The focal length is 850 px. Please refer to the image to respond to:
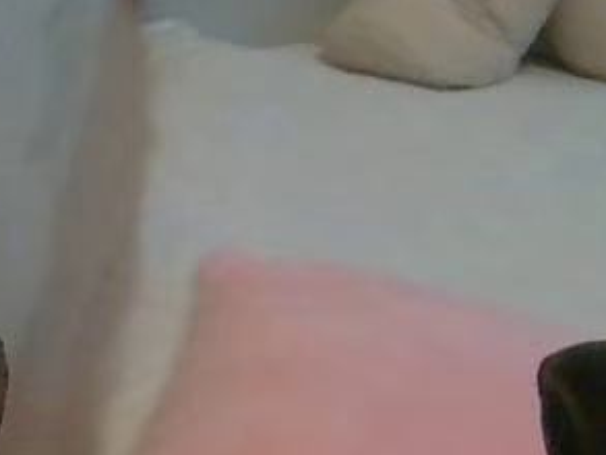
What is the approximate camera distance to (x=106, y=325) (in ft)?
1.56

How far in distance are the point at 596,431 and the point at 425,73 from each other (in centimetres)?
89.5

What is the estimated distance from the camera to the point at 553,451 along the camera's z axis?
0.10 meters

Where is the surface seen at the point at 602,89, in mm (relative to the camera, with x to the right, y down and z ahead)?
(340, -155, 1020)

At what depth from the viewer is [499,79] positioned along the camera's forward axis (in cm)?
100.3

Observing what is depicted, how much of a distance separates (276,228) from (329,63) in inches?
16.87

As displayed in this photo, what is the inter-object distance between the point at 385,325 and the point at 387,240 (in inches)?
13.66

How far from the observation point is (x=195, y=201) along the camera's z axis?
0.66m

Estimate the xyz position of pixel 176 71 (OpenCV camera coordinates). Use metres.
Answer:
(-0.140, -0.171, 0.930)

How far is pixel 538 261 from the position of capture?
63.2 centimetres

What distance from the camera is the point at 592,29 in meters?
1.04

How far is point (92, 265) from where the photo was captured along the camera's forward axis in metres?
0.50

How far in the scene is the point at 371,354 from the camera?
0.27 metres

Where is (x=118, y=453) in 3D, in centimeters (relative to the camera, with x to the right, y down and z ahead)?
(-8.6, 10.6, 38.1)

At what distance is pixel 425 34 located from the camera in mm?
962

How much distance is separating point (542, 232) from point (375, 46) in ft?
1.23

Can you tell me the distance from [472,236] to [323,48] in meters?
0.44
